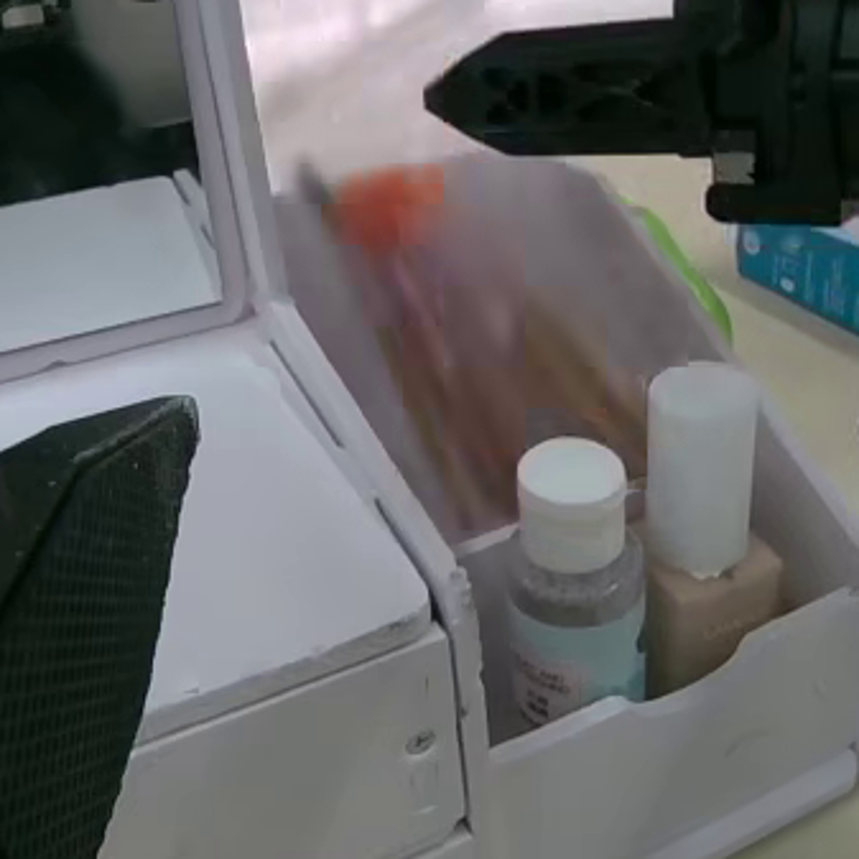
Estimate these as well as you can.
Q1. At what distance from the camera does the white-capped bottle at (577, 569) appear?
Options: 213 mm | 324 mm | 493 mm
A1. 213 mm

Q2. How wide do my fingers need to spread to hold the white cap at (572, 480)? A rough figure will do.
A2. 22 mm.

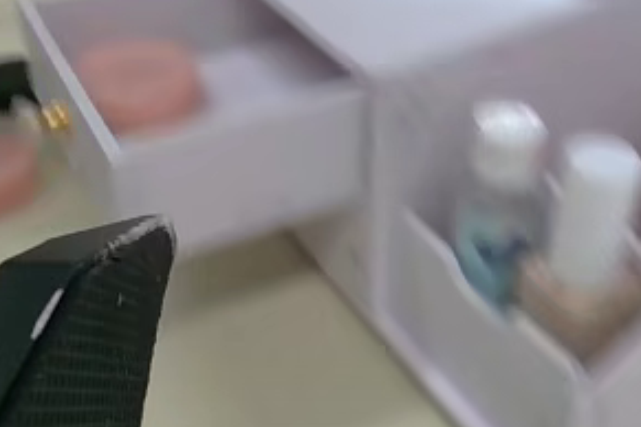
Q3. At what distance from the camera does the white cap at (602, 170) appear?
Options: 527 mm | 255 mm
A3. 255 mm

